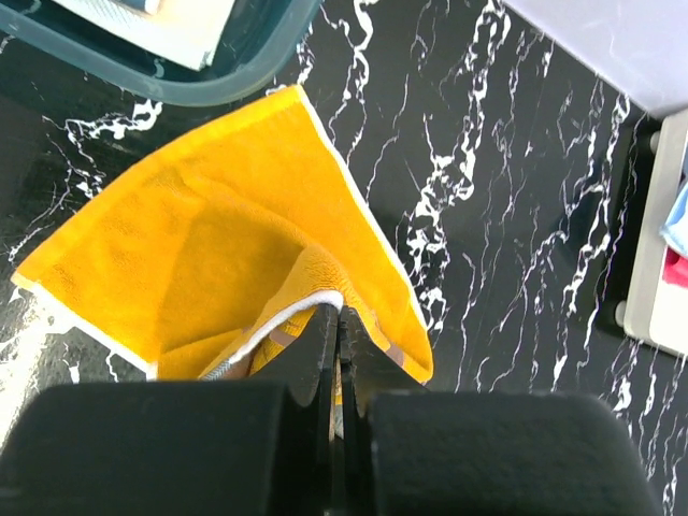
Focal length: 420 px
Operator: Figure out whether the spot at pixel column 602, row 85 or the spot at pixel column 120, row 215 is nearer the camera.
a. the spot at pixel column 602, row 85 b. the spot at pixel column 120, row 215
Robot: b.
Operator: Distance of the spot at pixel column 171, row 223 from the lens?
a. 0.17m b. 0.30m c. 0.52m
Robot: b.
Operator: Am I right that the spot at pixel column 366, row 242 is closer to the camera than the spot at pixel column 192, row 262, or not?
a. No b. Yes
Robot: a.
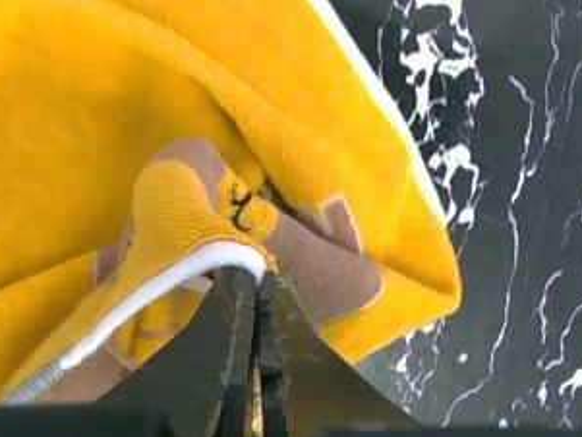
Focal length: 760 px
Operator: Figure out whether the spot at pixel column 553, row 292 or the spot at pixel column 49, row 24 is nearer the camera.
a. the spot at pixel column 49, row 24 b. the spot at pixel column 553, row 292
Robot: a.
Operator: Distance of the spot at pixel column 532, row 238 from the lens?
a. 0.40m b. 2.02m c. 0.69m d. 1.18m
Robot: a.
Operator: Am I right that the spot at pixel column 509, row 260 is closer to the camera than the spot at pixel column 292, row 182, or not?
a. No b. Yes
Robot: a.
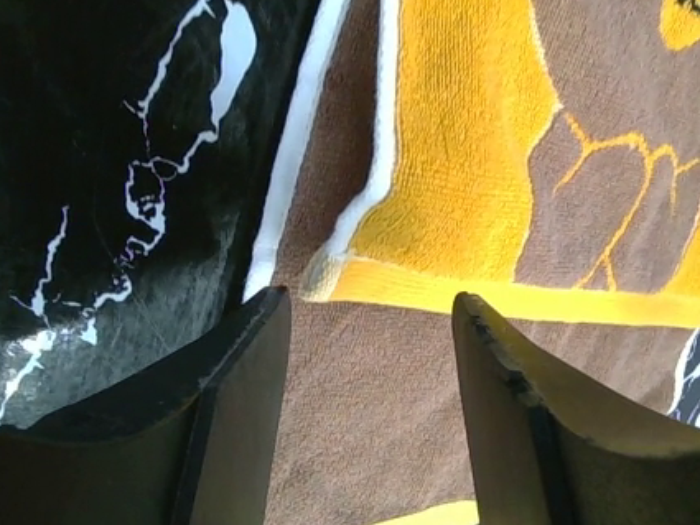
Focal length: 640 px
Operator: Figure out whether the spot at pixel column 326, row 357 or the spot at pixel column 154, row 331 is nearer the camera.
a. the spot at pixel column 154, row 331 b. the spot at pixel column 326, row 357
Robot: a.
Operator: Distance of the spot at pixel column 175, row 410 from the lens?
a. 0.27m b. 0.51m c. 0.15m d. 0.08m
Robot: d.
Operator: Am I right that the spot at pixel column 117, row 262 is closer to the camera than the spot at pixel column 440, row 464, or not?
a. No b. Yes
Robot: b.
